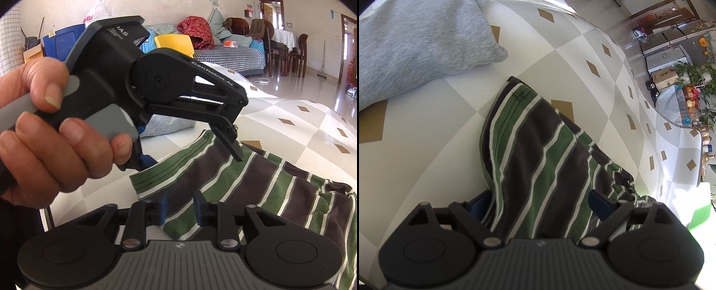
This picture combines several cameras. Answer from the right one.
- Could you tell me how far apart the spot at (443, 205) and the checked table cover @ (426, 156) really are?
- 4.9 cm
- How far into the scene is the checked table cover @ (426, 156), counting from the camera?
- 13.0 cm
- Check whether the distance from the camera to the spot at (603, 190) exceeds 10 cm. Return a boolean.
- True
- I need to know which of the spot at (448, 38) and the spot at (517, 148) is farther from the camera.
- The spot at (517, 148)
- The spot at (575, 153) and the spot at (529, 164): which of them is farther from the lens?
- The spot at (575, 153)
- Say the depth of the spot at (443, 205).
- 13.3 cm
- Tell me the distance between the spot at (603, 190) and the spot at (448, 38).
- 29.2 cm
